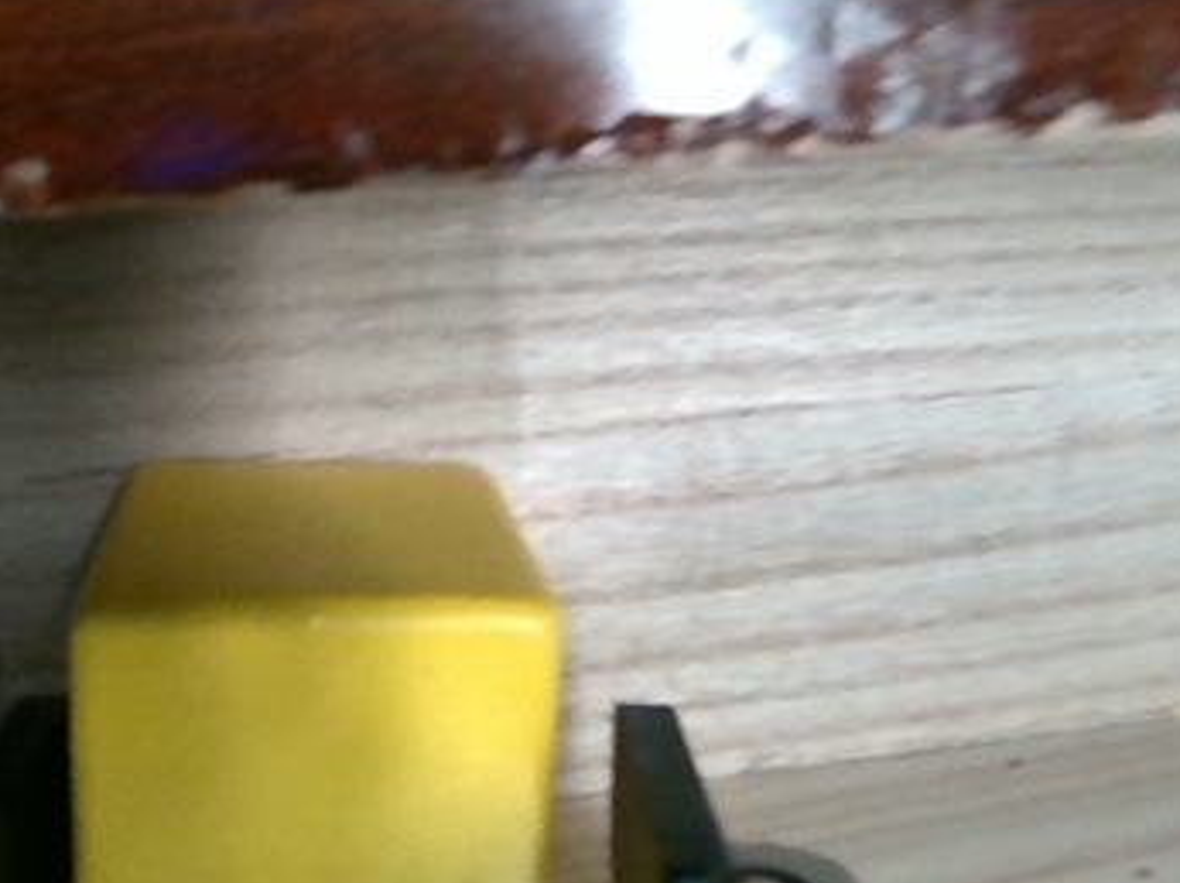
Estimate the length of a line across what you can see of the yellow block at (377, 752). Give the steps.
Real size ≈ 4.8 cm
Opposite edges: (73, 752), (552, 752)
Apparent size = 552 - 73 = 479 px
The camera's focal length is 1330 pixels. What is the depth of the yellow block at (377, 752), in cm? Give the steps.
Distance = focal length · real size / apparent size = 1330 · 4.8 / 479 = 13.3 cm
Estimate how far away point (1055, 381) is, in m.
0.191
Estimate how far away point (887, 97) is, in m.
0.090
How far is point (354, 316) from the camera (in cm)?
17.7
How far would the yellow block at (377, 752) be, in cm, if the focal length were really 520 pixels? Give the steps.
Distance = focal length · real size / apparent size = 520 · 4.8 / 479 = 5.2 cm
